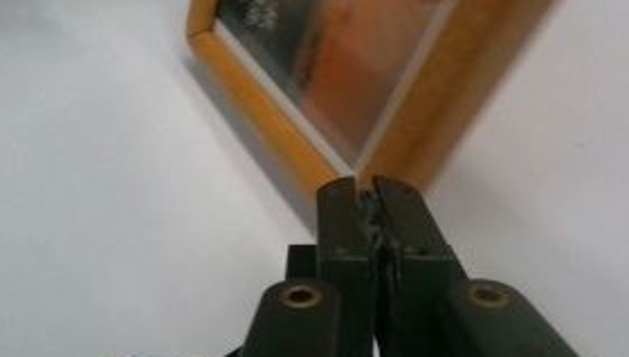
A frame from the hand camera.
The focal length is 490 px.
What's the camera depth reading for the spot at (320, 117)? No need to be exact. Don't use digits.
Sixteen centimetres
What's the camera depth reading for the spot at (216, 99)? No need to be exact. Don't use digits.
Twenty centimetres
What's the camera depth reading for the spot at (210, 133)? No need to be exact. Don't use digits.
Nineteen centimetres
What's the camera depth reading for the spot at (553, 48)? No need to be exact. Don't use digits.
Twenty-one centimetres
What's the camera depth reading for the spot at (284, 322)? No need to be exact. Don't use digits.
Six centimetres
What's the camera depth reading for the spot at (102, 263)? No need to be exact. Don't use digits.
Sixteen centimetres
